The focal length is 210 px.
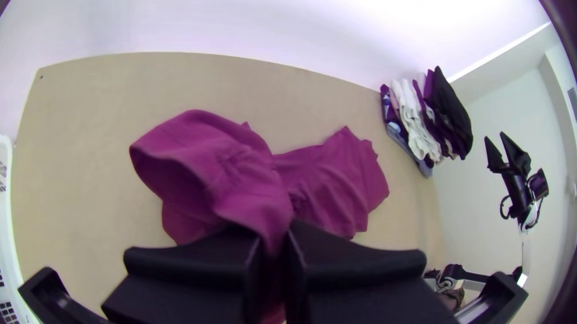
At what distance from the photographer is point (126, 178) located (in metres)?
0.213

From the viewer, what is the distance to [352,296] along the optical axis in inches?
1.46

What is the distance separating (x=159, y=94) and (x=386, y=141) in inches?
22.85

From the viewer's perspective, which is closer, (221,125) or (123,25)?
(221,125)

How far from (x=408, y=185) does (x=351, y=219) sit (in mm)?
358

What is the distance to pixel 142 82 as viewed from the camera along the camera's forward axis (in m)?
0.256

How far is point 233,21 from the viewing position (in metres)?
0.329

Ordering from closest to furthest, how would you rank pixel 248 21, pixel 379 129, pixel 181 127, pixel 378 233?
pixel 181 127 → pixel 248 21 → pixel 378 233 → pixel 379 129

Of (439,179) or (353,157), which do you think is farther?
(439,179)

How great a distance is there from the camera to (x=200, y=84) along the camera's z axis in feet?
1.023

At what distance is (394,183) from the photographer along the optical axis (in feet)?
1.741

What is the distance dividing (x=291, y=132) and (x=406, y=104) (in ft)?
1.312

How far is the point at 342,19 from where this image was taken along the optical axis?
0.385m

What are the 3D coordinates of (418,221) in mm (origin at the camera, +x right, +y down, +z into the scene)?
(426, 188, 564)

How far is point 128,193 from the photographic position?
209 millimetres

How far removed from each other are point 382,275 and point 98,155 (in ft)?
1.054

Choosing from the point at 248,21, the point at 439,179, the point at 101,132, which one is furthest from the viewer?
the point at 439,179

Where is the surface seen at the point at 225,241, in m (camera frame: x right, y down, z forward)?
(-0.021, 0.027, 0.064)

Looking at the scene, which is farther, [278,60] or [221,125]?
[278,60]

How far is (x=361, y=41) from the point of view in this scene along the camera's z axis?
47.2 cm

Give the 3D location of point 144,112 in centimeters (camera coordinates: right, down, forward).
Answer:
(-21.0, -7.5, 24.8)

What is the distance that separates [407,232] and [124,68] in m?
0.767

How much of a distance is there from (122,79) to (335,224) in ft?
1.411
